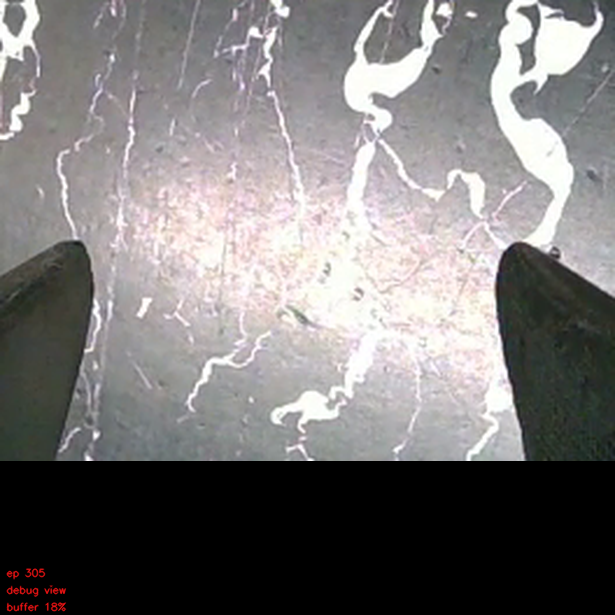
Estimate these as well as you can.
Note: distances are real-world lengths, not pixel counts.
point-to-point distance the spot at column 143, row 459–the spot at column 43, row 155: 0.108 m
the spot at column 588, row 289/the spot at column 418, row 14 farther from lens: The spot at column 418, row 14
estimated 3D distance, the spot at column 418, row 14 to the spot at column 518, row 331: 0.121 m
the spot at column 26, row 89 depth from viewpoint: 0.293 m
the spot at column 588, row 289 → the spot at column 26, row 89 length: 0.222 m
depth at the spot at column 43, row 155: 0.297 m
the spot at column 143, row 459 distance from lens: 0.315 m
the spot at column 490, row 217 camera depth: 0.241 m
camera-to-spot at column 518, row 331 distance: 0.136 m
